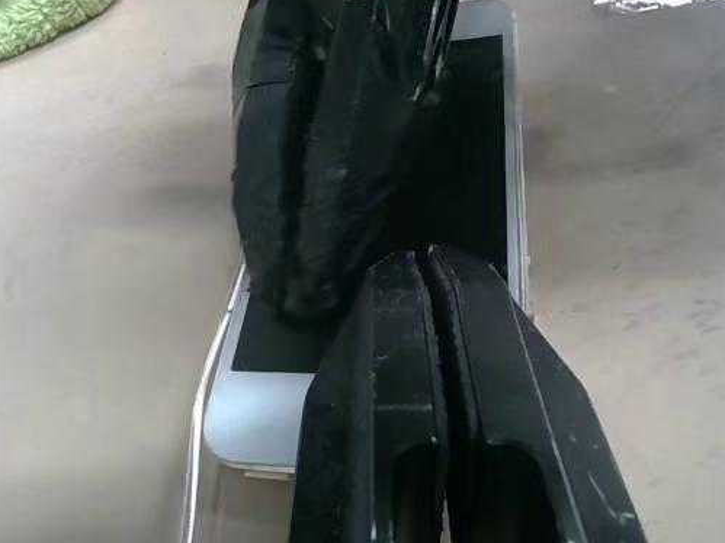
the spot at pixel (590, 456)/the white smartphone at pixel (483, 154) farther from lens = white smartphone at pixel (483, 154)
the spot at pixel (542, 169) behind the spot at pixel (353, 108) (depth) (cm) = 4.6
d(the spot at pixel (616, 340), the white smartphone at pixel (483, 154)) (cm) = 4.6
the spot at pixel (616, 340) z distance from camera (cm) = 10.4
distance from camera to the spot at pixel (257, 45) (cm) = 9.6
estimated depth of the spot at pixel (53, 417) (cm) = 11.3
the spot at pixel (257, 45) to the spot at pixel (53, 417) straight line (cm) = 8.1
